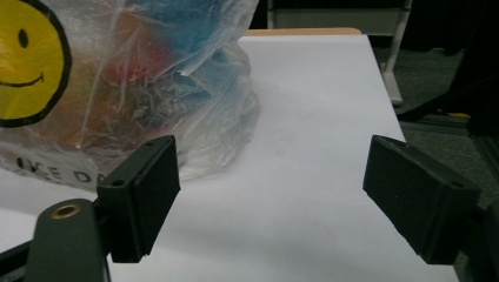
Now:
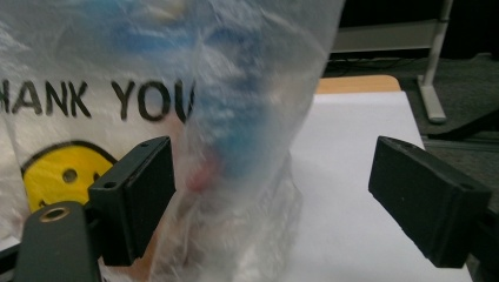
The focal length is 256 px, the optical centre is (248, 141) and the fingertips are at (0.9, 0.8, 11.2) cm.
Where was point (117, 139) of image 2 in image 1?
out of view
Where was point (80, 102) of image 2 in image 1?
out of view
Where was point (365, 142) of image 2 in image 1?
[329, 74]
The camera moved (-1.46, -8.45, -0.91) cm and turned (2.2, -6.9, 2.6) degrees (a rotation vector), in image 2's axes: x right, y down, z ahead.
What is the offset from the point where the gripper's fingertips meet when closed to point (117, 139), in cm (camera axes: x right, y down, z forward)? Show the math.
Same point in image 1: out of view, so can't triangulate
Depth by eye ~ 14.7 cm
Right of the camera = (x - centre x) * depth / focal length = (117 - 248) * 14.7 / 256 = -7.5 cm
Down from the camera = (y - centre y) * depth / focal length = (139 - 141) * 14.7 / 256 = -0.1 cm
From the fingertips = (right, down, depth) - fingertips = (-7.5, -0.1, 14.7) - (0.9, 0.8, 11.2) = (-8.4, -0.9, 3.5) cm
Between the fingers? no
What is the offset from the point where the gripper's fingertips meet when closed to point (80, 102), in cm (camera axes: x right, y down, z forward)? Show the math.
Same point in image 1: out of view, so can't triangulate
Depth by eye ~ 14.6 cm
Right of the camera = (x - centre x) * depth / focal length = (80 - 248) * 14.6 / 256 = -9.6 cm
Down from the camera = (y - centre y) * depth / focal length = (102 - 141) * 14.6 / 256 = -2.2 cm
From the fingertips = (right, down, depth) - fingertips = (-9.6, -2.2, 14.6) - (0.9, 0.8, 11.2) = (-10.5, -3.0, 3.4) cm
Between the fingers? no
